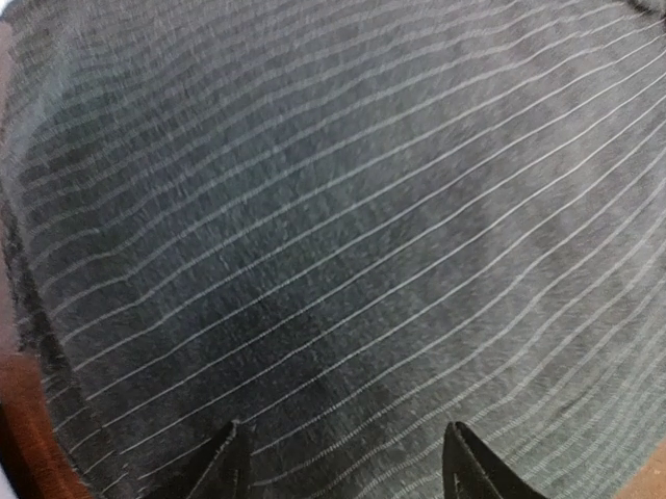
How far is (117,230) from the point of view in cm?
13.0

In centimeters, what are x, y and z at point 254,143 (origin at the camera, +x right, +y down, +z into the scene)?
(-3.6, -4.8, 13.6)

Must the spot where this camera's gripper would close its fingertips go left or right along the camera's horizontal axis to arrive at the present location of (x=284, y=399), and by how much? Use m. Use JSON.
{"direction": "left", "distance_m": 0.022}

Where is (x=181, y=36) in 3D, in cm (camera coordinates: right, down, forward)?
(-8.4, -11.7, 14.5)

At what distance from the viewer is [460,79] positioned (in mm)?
141

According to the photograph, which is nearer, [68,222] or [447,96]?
[68,222]

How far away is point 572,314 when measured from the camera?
0.127m

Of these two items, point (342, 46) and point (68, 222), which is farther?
point (342, 46)

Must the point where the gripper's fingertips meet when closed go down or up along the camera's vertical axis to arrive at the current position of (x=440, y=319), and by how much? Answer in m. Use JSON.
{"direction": "up", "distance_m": 0.030}

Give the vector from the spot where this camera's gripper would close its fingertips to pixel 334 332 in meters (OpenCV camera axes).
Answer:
(-0.004, -0.027, 0.033)

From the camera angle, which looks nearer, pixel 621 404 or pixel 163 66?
pixel 621 404

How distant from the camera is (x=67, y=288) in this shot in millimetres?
114

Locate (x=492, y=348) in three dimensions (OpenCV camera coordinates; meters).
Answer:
(0.059, 0.035, 0.126)

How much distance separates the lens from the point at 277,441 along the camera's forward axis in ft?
0.392

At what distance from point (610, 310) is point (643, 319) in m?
0.026

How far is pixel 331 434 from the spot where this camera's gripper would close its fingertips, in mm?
30

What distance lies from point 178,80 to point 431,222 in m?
0.135

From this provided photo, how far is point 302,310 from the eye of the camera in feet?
0.418

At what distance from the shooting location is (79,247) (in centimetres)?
11.6

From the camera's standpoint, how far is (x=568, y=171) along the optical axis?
0.136 meters

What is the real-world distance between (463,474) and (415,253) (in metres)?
0.081

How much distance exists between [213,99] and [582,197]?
174mm

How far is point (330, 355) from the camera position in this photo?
125 mm

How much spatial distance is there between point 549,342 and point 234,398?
0.129 meters

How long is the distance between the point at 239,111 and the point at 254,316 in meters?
0.087
